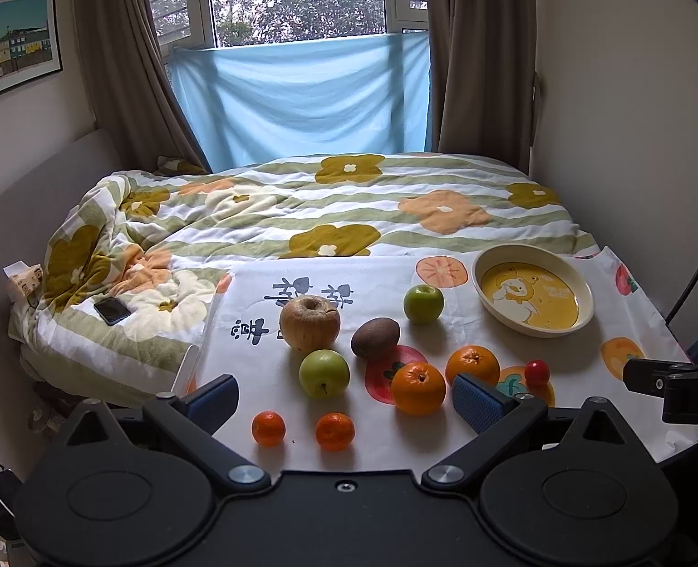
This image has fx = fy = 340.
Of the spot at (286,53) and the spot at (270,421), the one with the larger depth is the spot at (286,53).
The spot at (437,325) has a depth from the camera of 0.44 meters.
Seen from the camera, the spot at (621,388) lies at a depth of 0.33 meters.
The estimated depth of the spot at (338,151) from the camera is 1.70 meters.
